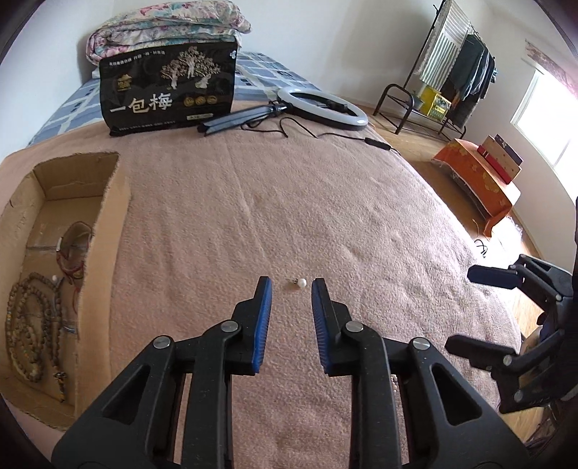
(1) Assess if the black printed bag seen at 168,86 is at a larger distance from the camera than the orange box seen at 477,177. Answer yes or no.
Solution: no
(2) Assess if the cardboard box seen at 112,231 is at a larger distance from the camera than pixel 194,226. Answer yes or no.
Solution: no
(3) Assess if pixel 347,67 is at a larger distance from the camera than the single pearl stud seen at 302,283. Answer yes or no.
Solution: yes
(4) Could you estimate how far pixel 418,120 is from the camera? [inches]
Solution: 79.8 inches
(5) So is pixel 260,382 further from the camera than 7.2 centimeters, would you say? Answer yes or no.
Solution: yes
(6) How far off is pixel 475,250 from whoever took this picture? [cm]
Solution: 33.5 centimeters
